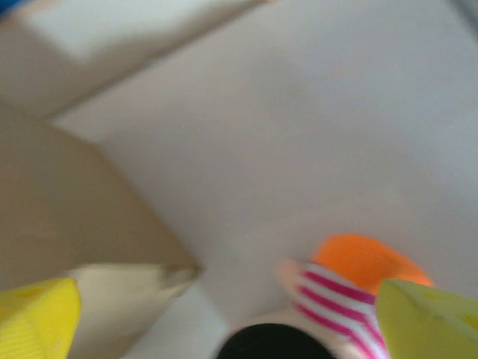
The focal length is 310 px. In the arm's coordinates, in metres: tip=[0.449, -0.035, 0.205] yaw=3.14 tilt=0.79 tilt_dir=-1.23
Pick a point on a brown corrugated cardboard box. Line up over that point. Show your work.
Brown corrugated cardboard box: pixel (56, 213)
Going straight down, the gripper lands at: (293, 279)
Gap right in the picture ≈ -0.133 m
Gap up in the picture ≈ 0.041 m
Picture right, in the arm's axes = (cos(yaw), sin(yaw)) = (cos(3.14), sin(3.14)) = (-1.000, 0.002)
Picture up, in the arm's axes = (-sin(yaw), cos(yaw)) = (-0.002, -1.000)
Move = gap right × picture right + gap up × picture up = -0.133 × (-1.000, 0.002) + 0.041 × (-0.002, -1.000) = (0.133, -0.041) m
New position = tip + move = (0.449, -0.035) + (0.133, -0.041) = (0.582, -0.076) m
Distance to move = √(0.133² + (-0.041)²) = 0.139 m
Lined up before the move (within 0.02 m)? 0.139 ≥ 0.02, so no
